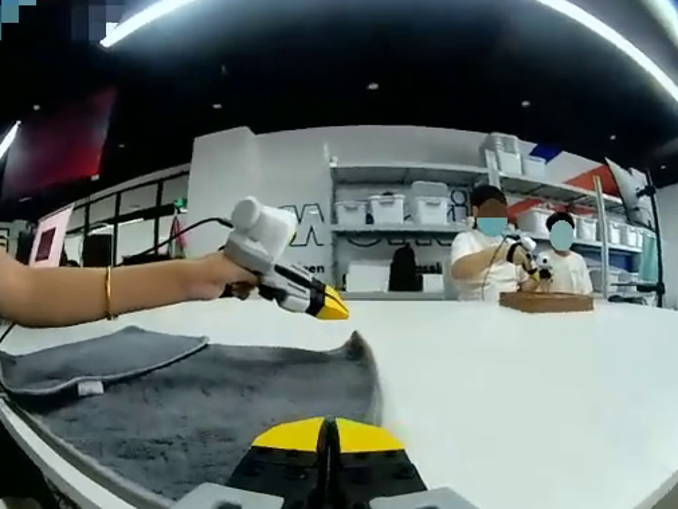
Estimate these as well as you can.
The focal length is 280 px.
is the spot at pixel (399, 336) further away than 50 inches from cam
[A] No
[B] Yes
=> A
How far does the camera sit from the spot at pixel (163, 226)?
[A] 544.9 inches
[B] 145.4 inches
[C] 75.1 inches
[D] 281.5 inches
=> B
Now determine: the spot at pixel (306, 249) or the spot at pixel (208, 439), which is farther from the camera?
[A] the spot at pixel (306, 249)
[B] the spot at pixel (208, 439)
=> A
